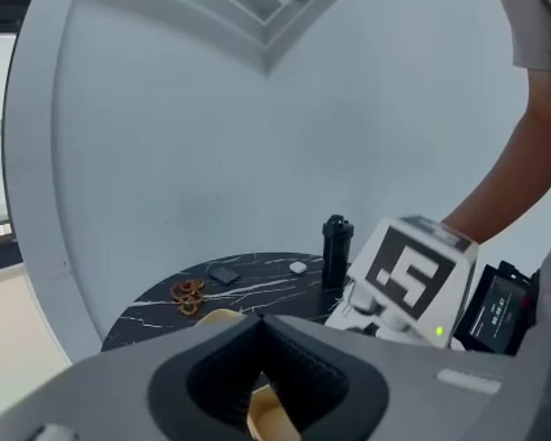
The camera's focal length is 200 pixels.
The spot at <153, 285> sits 562 mm from the camera.
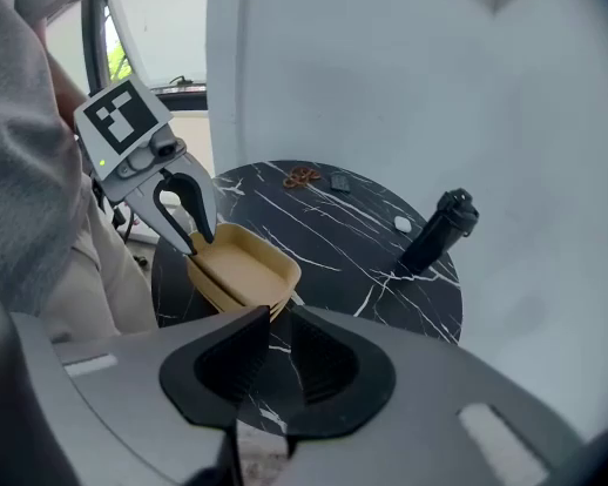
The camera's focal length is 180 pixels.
The spot at <201, 215> sits 192 mm from the camera.
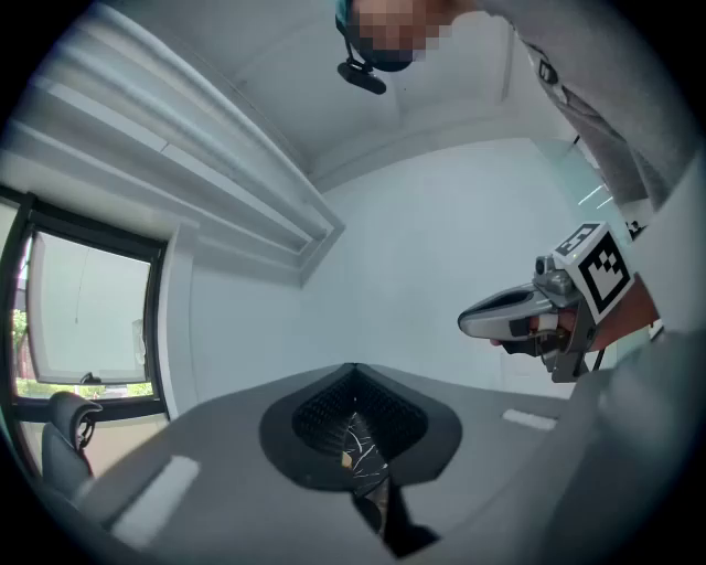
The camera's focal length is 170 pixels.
The spot at <487, 222> sits 908 mm from the camera.
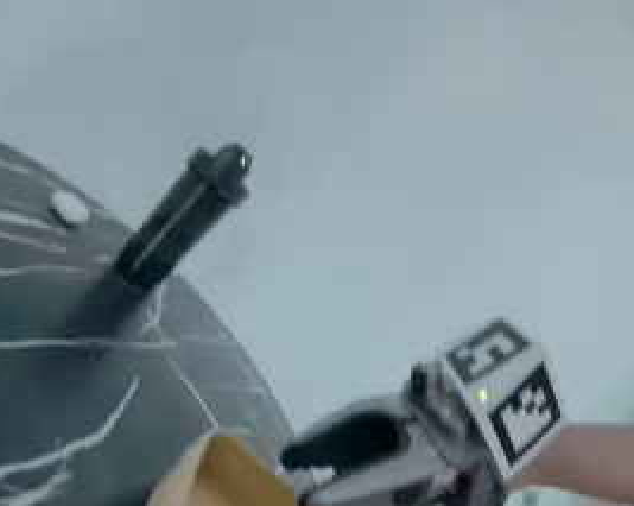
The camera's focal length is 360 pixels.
The spot at <203, 39> sits 716 mm from the camera.
